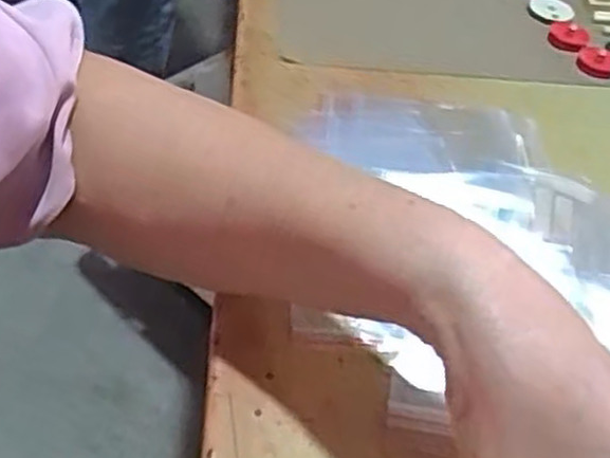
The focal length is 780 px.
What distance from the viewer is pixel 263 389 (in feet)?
1.17

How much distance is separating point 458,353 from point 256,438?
0.393 feet

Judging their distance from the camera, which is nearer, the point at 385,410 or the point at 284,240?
the point at 284,240

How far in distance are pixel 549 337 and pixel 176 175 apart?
0.16 metres

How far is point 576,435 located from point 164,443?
1029 millimetres

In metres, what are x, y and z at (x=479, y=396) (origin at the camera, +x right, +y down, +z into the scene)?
(0.054, 0.051, 0.247)

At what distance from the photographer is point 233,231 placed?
30.8 cm

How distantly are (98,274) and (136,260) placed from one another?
1071 millimetres

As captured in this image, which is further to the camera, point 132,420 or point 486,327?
point 132,420

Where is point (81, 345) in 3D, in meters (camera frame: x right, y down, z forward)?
(-0.356, 0.183, 1.260)

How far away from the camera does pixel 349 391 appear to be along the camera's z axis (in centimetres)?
35.7

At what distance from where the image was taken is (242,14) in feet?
1.84

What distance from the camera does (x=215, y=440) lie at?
0.34 m

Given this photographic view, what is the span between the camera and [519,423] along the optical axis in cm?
24.1

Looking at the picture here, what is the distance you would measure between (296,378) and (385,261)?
0.373 ft

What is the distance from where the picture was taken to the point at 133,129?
13.48 inches

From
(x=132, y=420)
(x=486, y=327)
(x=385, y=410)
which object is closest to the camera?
(x=486, y=327)

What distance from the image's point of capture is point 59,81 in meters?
0.33

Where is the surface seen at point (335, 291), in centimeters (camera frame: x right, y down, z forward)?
(1.2, 2.3, 30.2)

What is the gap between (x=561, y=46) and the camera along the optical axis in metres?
0.59

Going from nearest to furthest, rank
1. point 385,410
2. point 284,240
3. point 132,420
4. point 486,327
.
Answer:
point 486,327 → point 284,240 → point 385,410 → point 132,420

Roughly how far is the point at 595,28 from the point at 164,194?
16.89 inches

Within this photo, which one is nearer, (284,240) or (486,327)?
(486,327)
